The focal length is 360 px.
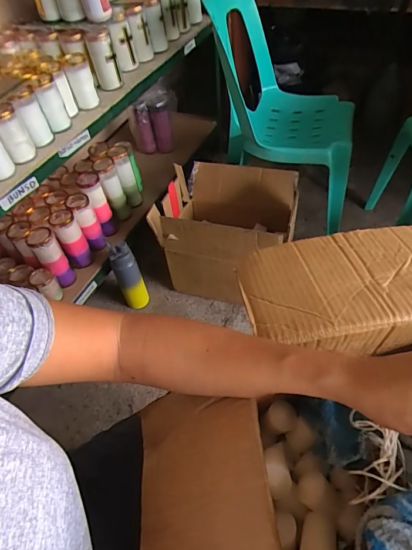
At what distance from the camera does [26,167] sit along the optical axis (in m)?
0.846

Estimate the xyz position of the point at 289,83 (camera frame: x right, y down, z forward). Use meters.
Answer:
(0.398, -0.910, 1.733)

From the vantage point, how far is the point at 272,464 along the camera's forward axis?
0.418 metres

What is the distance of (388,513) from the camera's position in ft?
1.096

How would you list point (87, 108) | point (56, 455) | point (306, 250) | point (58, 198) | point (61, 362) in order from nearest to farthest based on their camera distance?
point (56, 455) → point (61, 362) → point (306, 250) → point (87, 108) → point (58, 198)

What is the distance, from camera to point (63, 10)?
1.061m

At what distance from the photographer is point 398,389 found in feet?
0.858

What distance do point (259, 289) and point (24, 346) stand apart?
0.251 m

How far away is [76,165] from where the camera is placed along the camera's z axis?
1305 mm

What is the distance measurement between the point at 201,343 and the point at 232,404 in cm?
6.6

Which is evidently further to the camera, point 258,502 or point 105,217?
point 105,217

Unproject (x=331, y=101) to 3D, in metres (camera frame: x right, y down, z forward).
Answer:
(0.434, -0.599, 1.261)

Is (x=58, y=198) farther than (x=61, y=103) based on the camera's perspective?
Yes

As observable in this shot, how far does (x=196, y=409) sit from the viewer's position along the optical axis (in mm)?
371

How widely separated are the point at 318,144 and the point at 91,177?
748mm

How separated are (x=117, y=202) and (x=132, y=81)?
1.333 feet

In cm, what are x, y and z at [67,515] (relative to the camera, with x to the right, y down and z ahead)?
(-9.4, 16.3, 24.7)

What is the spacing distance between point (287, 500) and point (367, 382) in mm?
225

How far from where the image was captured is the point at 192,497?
330 millimetres

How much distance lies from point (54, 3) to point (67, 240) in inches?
27.21

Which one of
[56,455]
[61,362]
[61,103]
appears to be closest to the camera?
[56,455]

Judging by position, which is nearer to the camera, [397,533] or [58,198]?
[397,533]

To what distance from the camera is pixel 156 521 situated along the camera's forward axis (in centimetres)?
34.4
